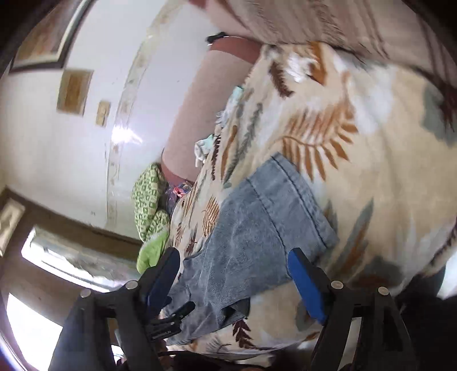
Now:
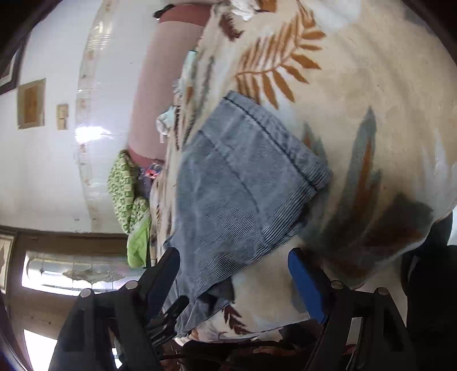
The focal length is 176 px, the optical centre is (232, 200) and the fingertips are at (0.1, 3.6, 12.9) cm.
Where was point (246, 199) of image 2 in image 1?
[278, 243]
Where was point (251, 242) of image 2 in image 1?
[275, 273]
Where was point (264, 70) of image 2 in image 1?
[307, 144]
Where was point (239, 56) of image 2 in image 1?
[287, 118]
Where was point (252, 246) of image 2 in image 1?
[276, 276]
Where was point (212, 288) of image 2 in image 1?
[234, 303]
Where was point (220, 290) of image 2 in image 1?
[240, 306]
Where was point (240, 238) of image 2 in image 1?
[266, 269]
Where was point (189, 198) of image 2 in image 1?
[228, 231]
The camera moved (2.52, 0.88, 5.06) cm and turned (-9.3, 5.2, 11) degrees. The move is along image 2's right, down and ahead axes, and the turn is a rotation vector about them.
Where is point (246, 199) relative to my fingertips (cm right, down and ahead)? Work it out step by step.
Same point in image 1: (278, 243)
Lens distortion: too large to triangulate
Estimated depth ≈ 14.3 cm
Right of the camera = (x - centre x) × depth / focal length = (246 - 232) × 14.3 / 176 = 1.1 cm
Down from the camera = (y - centre y) × depth / focal length = (199 - 200) × 14.3 / 176 = -0.1 cm
Offset = (right, down, depth) - fingertips = (1.1, -0.1, 14.3) - (0.1, 3.6, 12.9) = (1.0, -3.7, 1.4) cm
Between the fingers? no
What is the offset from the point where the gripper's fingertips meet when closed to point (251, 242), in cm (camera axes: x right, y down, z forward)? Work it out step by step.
Same point in image 1: (275, 273)
Lens distortion: too large to triangulate
Estimated depth ≈ 13.7 cm
Right of the camera = (x - centre x) × depth / focal length = (251 - 232) × 13.7 / 176 = 1.5 cm
Down from the camera = (y - centre y) × depth / focal length = (242 - 200) × 13.7 / 176 = 3.3 cm
Offset = (right, down, depth) - fingertips = (1.5, 3.3, 13.7) - (0.1, 3.6, 12.9) = (1.4, -0.3, 0.8) cm
Between the fingers? maybe
